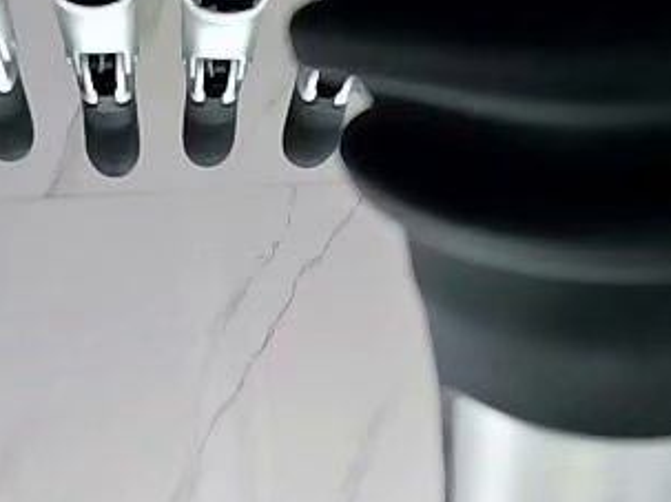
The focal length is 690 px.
How far would I have to move to get from point [69, 226] to point [255, 270] in a straight line?
[1] 0.17 metres [2] 0.35 metres
[2]
What's the depth of point [23, 396] in this frame?
[1] 0.51 metres [2] 0.83 metres
[2]
What distance is point [463, 275] from the camera at?
[1] 0.11 metres [2] 0.04 metres [3] 0.02 metres [4] 0.07 metres
[4]
Do you think point [255, 270] or point [69, 226] is closer to the camera?
[1] point [69, 226] [2] point [255, 270]
[1]
Which is nearest the camera out of point [7, 447] and point [136, 180]?
[1] point [136, 180] [2] point [7, 447]
[2]
